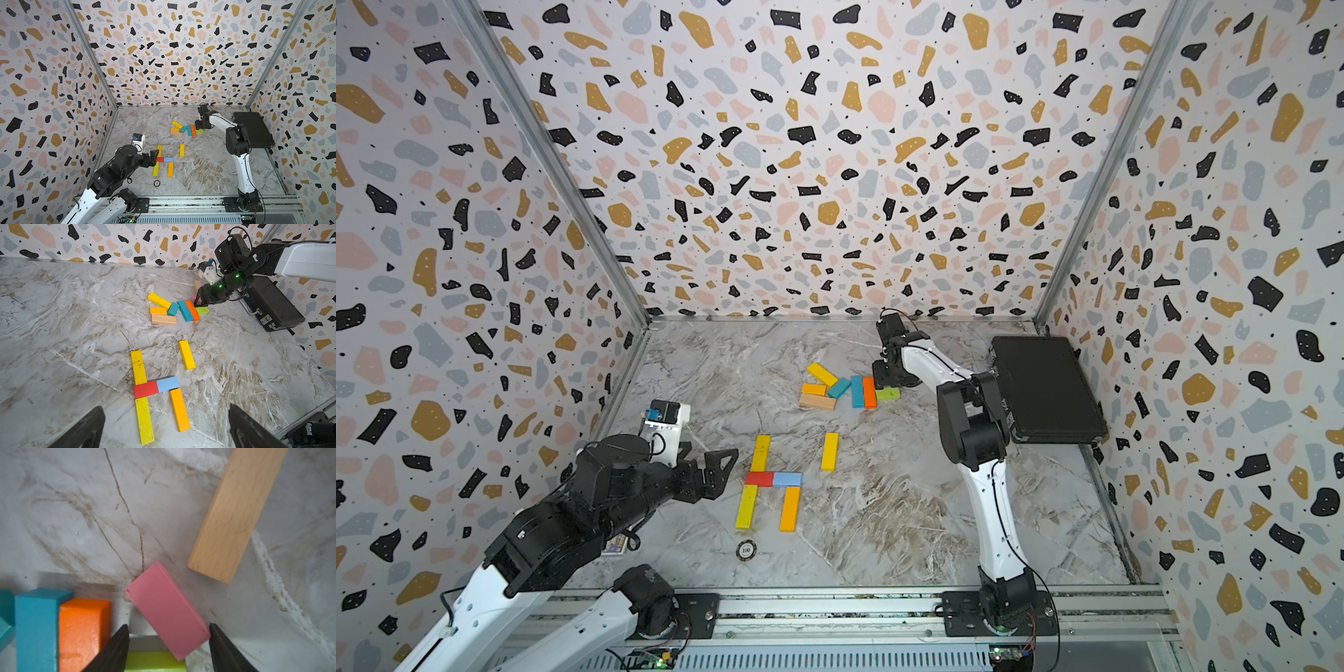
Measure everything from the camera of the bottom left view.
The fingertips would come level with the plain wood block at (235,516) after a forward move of 1.9cm.
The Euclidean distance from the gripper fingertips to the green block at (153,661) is 2.2cm.
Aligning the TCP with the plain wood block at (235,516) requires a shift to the right.
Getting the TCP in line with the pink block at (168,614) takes 0.2cm to the left and 2.1cm up.
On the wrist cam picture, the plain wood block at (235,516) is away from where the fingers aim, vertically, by 7.5cm up.
